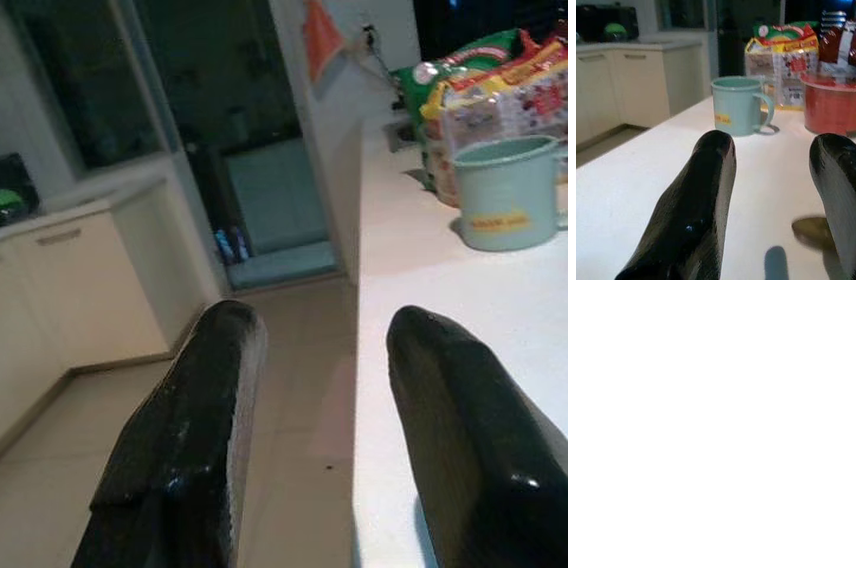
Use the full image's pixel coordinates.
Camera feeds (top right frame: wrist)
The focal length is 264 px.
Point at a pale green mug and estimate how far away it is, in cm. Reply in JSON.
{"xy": [736, 105], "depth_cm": 39.7}
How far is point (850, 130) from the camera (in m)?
0.40
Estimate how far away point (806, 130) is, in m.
0.44
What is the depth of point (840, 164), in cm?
7.6
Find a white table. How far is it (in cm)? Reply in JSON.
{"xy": [623, 196], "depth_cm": 28.3}
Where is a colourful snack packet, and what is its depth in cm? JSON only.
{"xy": [779, 59], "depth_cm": 49.7}
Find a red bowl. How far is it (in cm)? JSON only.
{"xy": [840, 104], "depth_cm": 38.0}
